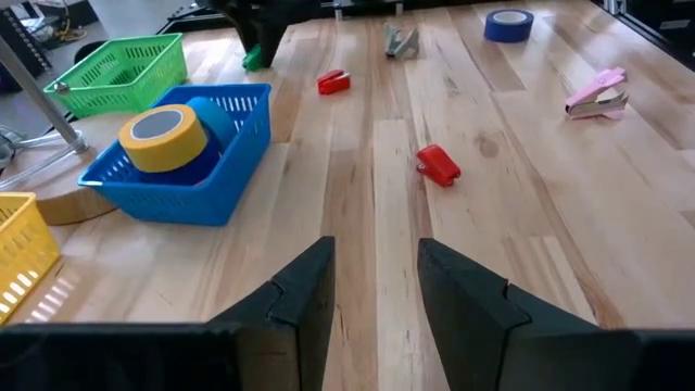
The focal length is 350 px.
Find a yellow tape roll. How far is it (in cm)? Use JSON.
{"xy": [163, 137], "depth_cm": 27.4}
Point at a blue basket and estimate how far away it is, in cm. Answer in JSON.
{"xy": [201, 204], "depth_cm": 27.7}
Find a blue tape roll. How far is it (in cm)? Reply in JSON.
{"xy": [510, 22], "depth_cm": 49.4}
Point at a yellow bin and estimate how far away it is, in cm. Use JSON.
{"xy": [29, 250], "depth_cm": 26.4}
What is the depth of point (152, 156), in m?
0.272
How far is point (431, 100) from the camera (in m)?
0.424
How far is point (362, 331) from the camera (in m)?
0.225
